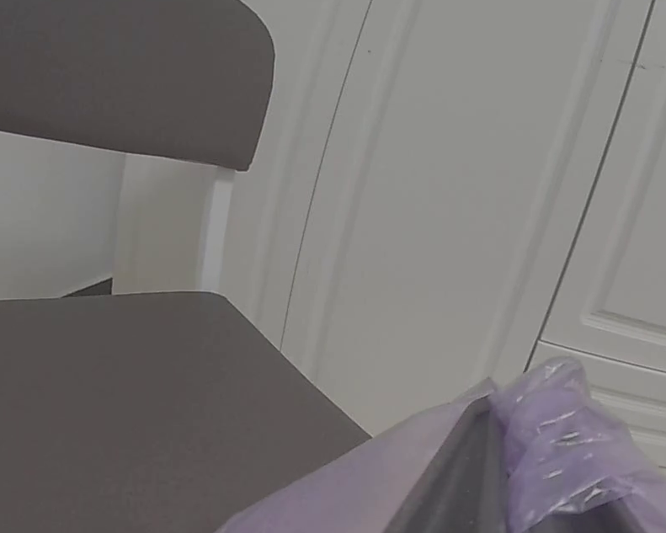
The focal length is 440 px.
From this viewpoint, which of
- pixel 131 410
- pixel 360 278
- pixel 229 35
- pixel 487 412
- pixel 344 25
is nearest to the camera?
pixel 487 412

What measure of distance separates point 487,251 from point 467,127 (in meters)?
0.18

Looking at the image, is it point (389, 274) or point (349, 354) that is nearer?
point (389, 274)

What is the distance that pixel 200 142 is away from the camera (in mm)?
514

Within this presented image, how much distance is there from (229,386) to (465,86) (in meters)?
0.47

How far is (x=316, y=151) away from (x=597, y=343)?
1.723 feet

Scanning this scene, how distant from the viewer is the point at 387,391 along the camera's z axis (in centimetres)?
74.9

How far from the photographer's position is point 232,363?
46.6 centimetres

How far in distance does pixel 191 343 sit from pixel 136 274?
48.8 cm

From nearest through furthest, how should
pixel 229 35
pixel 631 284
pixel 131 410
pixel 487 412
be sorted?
pixel 487 412 → pixel 131 410 → pixel 229 35 → pixel 631 284

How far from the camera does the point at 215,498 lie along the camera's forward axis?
12.36 inches

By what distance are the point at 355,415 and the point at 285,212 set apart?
0.37 metres

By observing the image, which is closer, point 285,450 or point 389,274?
point 285,450

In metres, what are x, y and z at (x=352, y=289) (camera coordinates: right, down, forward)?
(0.030, 0.036, 0.715)

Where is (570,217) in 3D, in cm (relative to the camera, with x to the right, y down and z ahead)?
(32.8, -6.2, 54.9)

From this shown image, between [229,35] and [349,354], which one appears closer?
[229,35]

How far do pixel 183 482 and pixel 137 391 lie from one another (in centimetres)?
10.3

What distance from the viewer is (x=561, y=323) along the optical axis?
599 mm

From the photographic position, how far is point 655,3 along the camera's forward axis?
1.348 ft

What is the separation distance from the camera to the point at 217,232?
1.949 feet

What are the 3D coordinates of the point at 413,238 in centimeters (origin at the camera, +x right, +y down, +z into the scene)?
(11.8, -4.0, 65.0)

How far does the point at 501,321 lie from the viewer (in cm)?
63.5

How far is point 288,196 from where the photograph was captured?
2.341 ft
